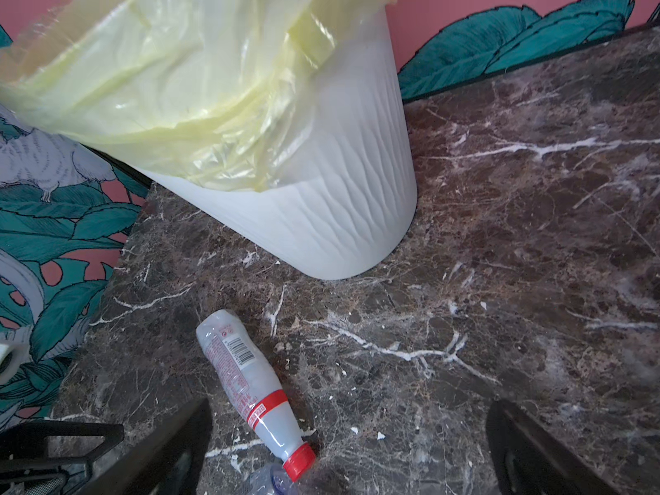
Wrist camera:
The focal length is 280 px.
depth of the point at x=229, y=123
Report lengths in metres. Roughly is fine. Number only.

0.15

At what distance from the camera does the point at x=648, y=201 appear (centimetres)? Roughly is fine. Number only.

25

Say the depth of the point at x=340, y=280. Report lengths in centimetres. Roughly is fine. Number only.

37

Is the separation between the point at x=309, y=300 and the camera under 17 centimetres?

No.

